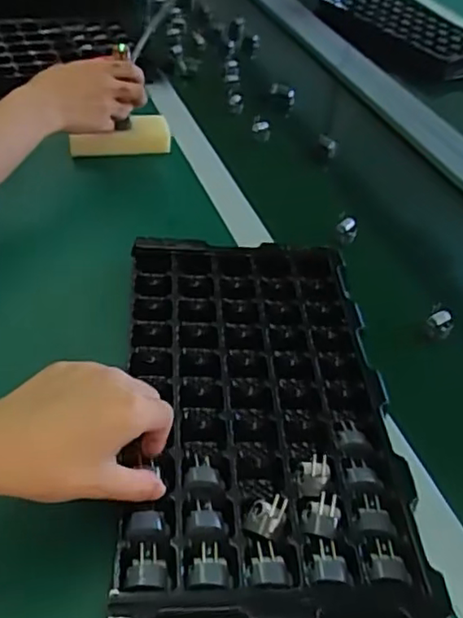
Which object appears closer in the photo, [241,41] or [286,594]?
[286,594]

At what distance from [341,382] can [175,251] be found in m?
0.200

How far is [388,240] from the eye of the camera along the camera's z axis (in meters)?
1.259

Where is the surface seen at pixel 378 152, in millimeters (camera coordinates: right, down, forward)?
(260, -275, 1128)

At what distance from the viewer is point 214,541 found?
0.396m

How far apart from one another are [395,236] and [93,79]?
742 mm

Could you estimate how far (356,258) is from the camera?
1.327 metres

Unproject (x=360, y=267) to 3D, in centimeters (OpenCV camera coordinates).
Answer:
(27.2, -8.7, 133.6)

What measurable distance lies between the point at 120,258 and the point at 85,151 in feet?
0.494

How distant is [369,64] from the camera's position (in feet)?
3.855

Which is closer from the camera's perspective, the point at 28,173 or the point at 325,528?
the point at 325,528

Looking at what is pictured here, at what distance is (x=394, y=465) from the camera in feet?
1.459

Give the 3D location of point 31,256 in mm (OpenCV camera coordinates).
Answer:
(-216, -57, 680)

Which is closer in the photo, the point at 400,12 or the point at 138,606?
the point at 138,606

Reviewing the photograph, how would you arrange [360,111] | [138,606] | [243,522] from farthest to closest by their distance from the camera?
1. [360,111]
2. [243,522]
3. [138,606]

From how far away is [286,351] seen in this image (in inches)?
21.47

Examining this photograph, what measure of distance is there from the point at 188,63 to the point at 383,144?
1.206 feet

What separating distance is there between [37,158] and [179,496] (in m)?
0.462

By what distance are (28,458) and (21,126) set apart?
1.313 feet

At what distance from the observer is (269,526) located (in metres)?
0.407

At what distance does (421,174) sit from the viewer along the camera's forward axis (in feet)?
3.684

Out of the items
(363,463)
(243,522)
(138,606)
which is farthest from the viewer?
(363,463)

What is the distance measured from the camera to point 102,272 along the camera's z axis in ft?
2.275
